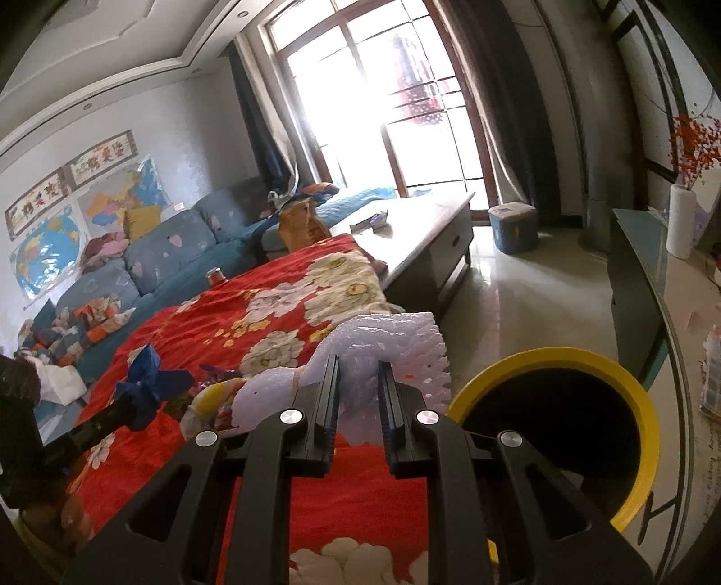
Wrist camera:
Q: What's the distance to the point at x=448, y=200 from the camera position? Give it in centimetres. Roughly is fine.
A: The depth is 135 centimetres.
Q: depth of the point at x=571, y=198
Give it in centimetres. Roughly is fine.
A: I'd say 136 centimetres.
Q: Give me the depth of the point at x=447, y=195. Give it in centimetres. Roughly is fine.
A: It's 145 centimetres away.
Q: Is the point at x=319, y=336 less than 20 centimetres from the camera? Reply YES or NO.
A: NO.
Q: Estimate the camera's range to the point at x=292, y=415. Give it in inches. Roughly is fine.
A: The camera is 3 inches from the point at x=292, y=415.
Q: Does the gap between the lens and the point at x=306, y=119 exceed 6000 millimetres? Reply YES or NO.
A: NO.
